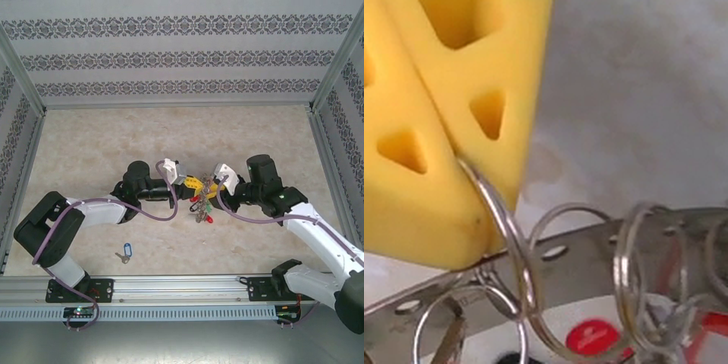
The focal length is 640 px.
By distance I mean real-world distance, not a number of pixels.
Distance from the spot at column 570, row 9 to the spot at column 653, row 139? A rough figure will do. 96 mm
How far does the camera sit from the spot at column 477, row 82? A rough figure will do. 80 mm
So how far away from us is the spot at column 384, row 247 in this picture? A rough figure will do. 86 mm
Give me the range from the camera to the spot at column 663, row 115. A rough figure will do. 335 mm
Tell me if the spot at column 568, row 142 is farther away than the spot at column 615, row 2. no
